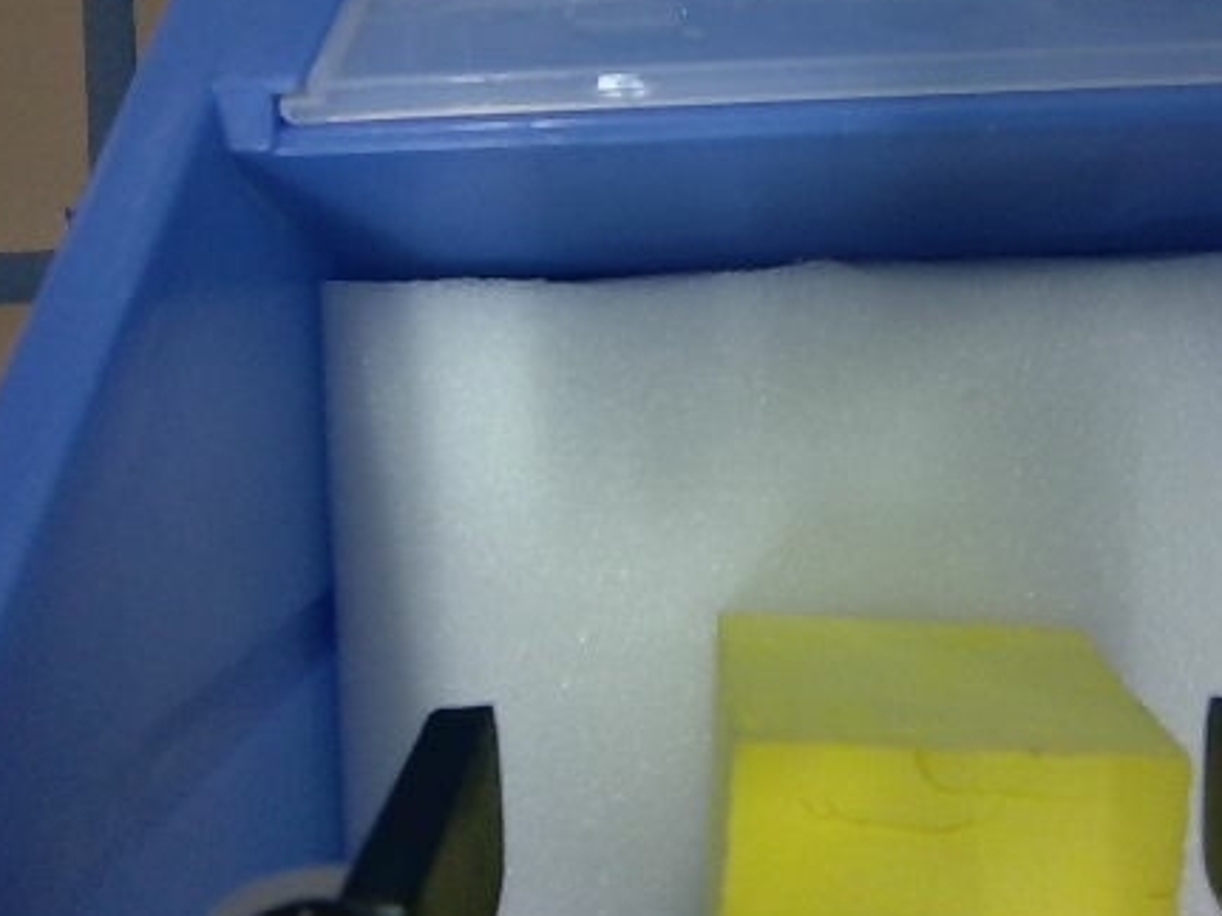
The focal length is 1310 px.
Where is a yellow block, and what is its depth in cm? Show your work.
Pixel: (945, 786)
Edges: (720, 784), (1185, 802)
Size in pixels = √((1185 − 720)² + (802 − 784)²) = 465 px
Actual size ≈ 5.8 cm
Distance = focal length × actual size / size in pixels = 1310 × 5.8 / 465 = 16.3 cm
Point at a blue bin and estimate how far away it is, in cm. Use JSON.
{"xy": [89, 741], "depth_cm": 14.7}
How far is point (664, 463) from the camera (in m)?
0.225
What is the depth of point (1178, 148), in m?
0.199
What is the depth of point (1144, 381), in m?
0.225
